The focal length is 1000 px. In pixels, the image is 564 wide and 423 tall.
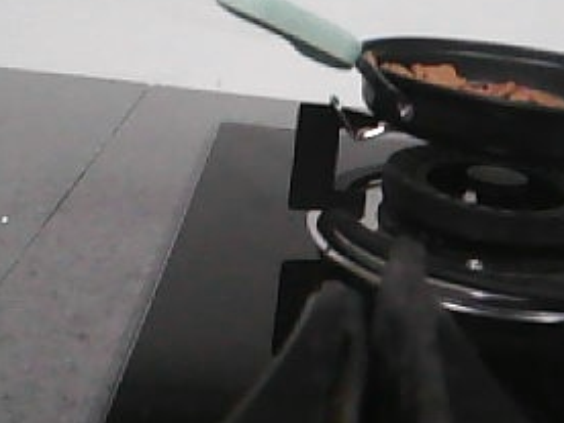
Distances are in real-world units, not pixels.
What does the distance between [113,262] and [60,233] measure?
40 mm

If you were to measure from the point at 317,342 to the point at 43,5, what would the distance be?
2.184 ft

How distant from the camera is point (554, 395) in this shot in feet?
1.156

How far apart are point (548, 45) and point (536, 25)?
1.8cm

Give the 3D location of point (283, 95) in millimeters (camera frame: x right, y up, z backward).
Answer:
(1, 87, -747)

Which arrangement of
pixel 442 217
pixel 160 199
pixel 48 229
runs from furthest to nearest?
pixel 160 199 > pixel 48 229 > pixel 442 217

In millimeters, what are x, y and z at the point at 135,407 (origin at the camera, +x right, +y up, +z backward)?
(-45, -61, -329)

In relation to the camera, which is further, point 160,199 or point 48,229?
point 160,199

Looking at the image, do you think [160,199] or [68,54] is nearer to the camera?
[160,199]

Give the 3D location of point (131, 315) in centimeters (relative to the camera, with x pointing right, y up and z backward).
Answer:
(-5.7, -3.9, -39.5)

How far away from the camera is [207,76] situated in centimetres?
74.5

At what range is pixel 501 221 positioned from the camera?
424mm

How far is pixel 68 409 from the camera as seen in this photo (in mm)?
331

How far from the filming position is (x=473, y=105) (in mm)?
385

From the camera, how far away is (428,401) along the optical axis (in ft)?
0.309

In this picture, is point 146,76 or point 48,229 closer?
point 48,229

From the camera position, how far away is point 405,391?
102 mm

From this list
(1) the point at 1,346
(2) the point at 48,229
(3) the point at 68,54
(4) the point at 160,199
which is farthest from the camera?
(3) the point at 68,54

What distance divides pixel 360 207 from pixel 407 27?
29.3 centimetres

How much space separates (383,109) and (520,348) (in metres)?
0.115

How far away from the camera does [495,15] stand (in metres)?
0.716

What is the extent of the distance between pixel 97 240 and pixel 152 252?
2.6 cm

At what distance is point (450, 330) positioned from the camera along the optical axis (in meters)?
0.110
